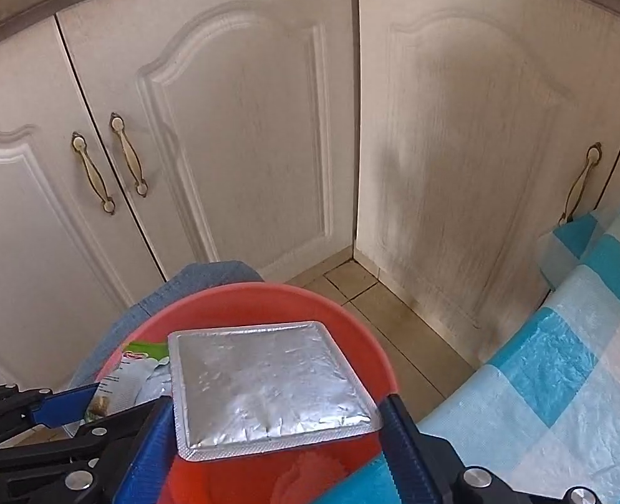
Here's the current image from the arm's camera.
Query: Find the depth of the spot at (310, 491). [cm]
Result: 33.5 centimeters
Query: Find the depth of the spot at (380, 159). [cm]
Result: 67.4 centimeters
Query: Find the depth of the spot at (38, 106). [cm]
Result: 34.0 centimeters
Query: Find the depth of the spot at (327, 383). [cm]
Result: 12.5 centimeters
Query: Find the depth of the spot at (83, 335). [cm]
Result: 56.2 centimeters
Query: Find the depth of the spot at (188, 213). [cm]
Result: 57.5 centimeters
